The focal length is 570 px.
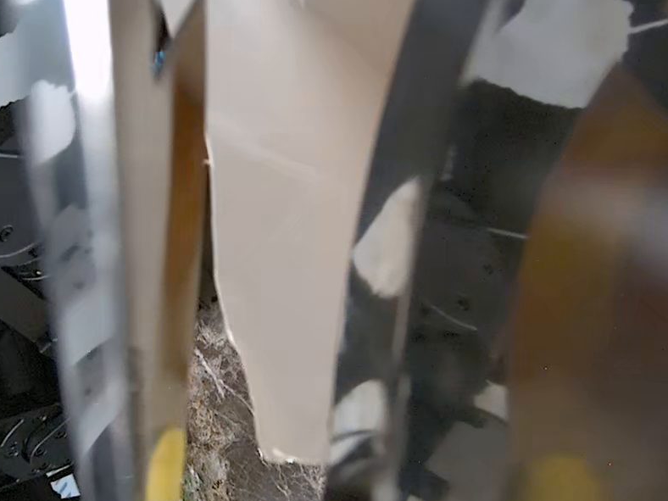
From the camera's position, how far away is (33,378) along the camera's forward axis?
0.245 metres

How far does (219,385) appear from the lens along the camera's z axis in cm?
43.3

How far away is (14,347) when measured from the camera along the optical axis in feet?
0.808

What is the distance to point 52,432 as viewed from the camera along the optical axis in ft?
0.818
